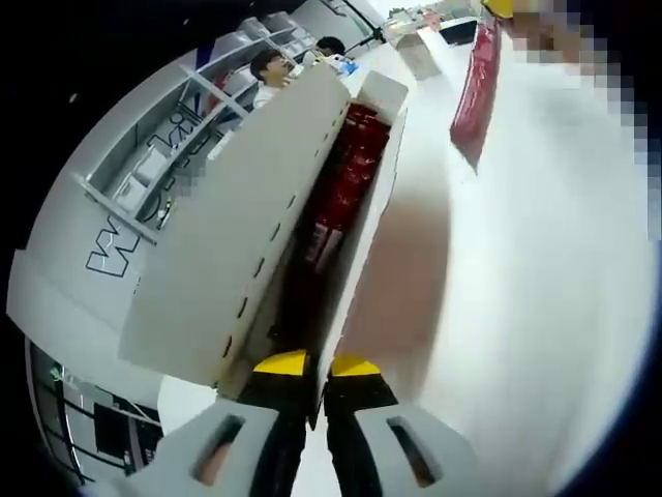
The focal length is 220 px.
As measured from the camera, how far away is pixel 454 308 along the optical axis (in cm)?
13.6

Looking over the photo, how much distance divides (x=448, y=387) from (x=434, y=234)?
0.423 feet

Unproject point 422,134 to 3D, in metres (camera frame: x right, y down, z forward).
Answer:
(0.141, -0.165, 0.255)

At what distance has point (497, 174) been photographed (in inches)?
6.00

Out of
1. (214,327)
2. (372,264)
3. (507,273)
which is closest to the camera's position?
(214,327)

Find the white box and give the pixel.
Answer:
[234, 249]

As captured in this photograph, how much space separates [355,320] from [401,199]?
0.14 m

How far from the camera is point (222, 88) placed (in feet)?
6.84

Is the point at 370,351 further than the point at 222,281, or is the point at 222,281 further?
the point at 370,351

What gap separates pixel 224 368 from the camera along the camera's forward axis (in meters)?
0.10

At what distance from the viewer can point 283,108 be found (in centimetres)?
11.6

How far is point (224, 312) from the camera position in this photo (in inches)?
3.87

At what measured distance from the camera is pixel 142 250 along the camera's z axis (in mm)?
1610

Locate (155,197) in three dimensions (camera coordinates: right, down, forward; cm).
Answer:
(-171.4, -54.6, 169.8)

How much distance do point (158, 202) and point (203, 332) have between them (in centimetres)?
237.4

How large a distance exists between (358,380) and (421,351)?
0.277ft

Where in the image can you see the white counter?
(537, 289)

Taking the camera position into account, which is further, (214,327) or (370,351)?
(370,351)

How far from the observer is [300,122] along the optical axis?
12.7 centimetres
